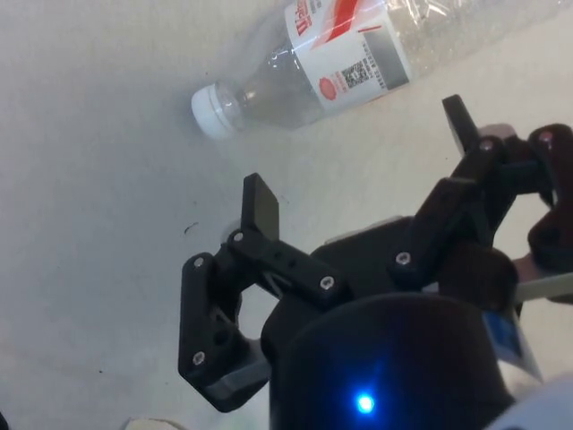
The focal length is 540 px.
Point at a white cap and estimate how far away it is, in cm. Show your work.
Position in the image: (216, 124)
Edges: (199, 89), (223, 138)
Size in pixels = sqrt((223 - 199)**2 + (138 - 89)**2) = 55 px
Real size ~ 3.2 cm
Depth = focal length * real size / size in pixels = 540 * 3.2 / 55 = 31.4 cm
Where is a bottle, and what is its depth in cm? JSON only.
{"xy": [323, 57], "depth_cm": 27.9}
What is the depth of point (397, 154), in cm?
39.0
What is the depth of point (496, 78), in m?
0.35
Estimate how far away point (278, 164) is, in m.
0.39
